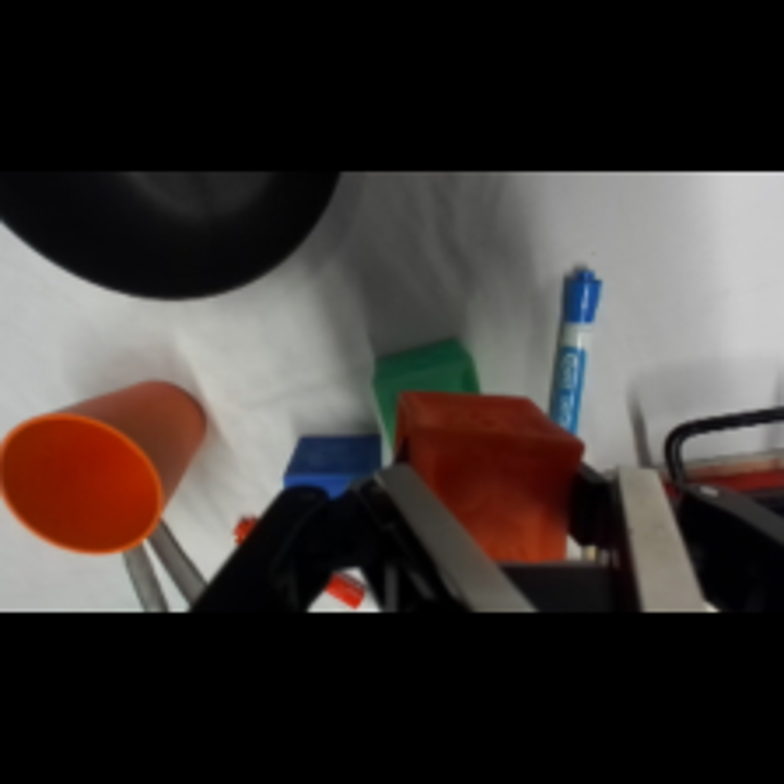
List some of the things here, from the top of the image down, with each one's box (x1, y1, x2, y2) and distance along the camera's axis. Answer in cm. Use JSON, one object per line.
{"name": "black bowl", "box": [0, 172, 340, 301], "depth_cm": 23.2}
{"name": "blue marker", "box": [550, 270, 602, 434], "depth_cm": 24.1}
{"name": "green block", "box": [374, 340, 480, 444], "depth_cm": 22.0}
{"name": "orange cup", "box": [0, 382, 206, 556], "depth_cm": 25.4}
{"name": "blue block", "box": [284, 434, 382, 497], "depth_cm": 25.2}

